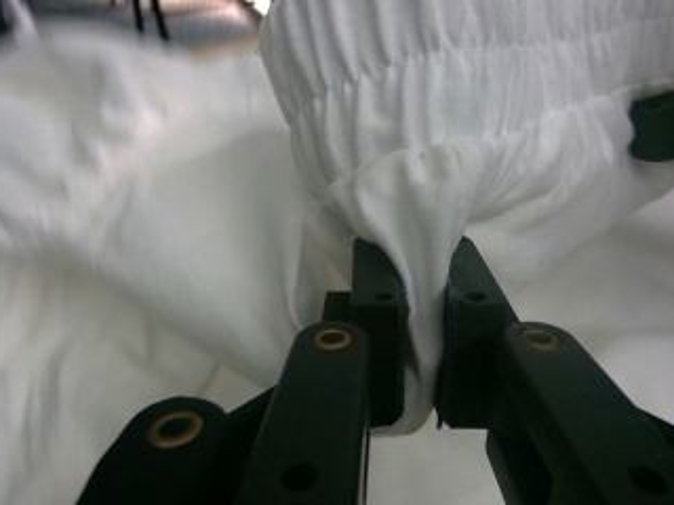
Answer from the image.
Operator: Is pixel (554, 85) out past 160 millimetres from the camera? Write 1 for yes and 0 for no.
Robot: 0
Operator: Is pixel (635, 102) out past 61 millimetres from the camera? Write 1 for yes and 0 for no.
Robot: 1
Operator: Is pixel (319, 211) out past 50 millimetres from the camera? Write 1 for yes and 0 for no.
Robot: 1
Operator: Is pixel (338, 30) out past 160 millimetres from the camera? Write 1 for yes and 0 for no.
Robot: 0
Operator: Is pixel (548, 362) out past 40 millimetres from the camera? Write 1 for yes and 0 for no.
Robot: 1
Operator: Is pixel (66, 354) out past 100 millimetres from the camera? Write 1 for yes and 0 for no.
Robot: 1
